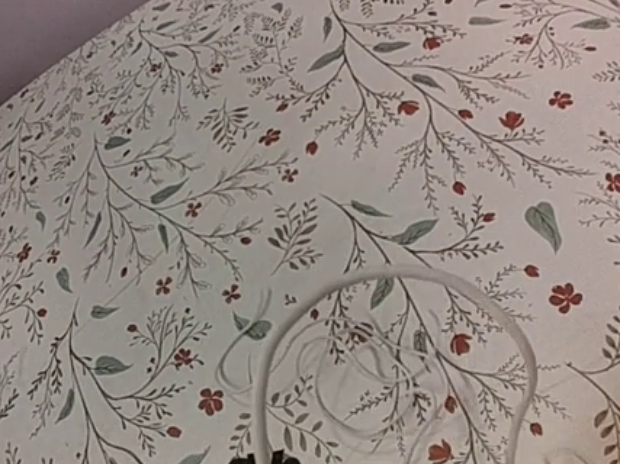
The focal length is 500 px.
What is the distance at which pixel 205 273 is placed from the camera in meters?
0.32

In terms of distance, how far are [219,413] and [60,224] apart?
249 millimetres

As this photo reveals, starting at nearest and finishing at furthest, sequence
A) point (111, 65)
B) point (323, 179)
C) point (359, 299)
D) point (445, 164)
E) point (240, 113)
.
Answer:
point (359, 299) → point (445, 164) → point (323, 179) → point (240, 113) → point (111, 65)

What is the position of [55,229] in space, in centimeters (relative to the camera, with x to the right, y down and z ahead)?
(-22.6, -0.1, 40.1)

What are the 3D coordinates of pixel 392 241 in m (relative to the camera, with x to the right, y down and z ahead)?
(0.048, 0.005, 0.286)

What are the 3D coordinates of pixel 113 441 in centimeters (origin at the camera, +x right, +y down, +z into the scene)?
(-11.8, 13.1, 27.0)

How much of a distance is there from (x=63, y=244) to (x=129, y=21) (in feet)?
1.20

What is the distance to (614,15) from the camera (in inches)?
12.69

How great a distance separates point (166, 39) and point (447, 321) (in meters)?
0.45

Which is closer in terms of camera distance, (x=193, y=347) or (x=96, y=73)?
(x=193, y=347)

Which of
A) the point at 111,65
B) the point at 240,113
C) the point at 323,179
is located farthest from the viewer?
the point at 111,65

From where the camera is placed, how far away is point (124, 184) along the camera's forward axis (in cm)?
39.9

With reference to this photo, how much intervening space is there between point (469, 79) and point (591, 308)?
186mm

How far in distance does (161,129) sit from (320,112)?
0.15m

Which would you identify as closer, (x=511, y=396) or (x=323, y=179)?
(x=511, y=396)

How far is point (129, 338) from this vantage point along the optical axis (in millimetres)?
309

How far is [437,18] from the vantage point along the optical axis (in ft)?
1.26

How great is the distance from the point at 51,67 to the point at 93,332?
1.785ft

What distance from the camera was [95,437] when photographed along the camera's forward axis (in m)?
0.28

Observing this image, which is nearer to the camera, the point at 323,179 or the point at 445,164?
the point at 445,164

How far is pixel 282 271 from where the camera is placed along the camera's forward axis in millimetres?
299

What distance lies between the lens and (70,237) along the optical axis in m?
0.39

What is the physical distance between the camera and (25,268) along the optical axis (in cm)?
38.8
